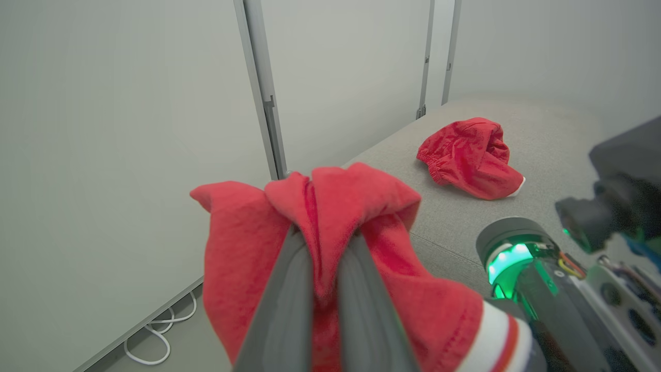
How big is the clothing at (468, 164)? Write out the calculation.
Actual size ≈ 15.6 cm
Edge pixels: (450, 124), (484, 198)
Size in pixels = √((484 - 450)² + (198 - 124)²) = 81 px
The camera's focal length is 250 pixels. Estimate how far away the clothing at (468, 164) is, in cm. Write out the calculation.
Depth = focal length · actual size / size in pixels = 250 · 15.6 / 81 = 48.1 cm
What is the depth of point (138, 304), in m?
0.588
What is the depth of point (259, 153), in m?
0.754
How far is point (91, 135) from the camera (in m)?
0.445
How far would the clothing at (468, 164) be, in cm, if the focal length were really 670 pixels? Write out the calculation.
Depth = focal length · actual size / size in pixels = 670 · 15.6 / 81 = 129.0 cm
